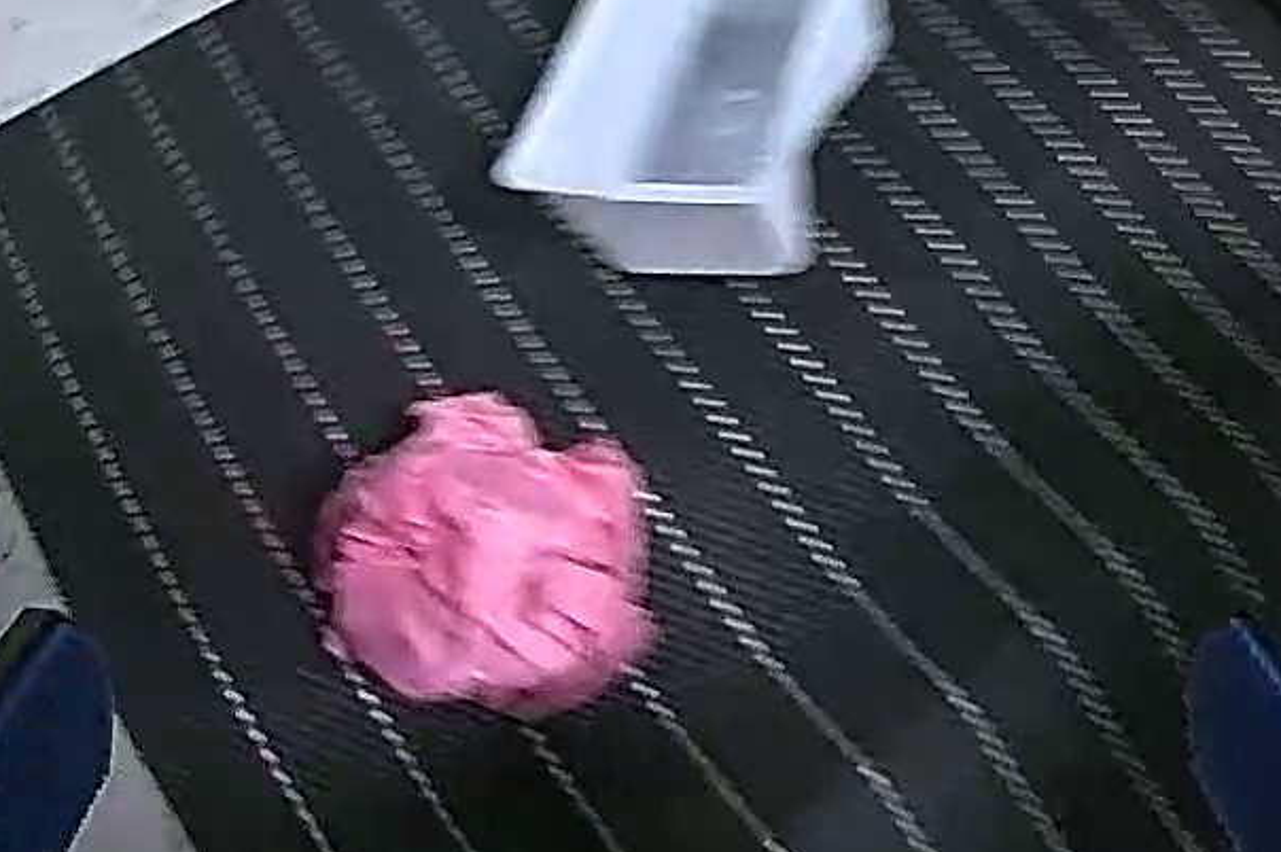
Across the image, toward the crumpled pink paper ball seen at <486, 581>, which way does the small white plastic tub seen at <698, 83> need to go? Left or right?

Left.

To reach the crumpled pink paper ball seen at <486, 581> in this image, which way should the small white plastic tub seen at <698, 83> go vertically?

Down.

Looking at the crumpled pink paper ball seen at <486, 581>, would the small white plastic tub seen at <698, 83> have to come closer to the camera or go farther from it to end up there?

Closer.

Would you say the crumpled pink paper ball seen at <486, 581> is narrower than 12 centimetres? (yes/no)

Yes.

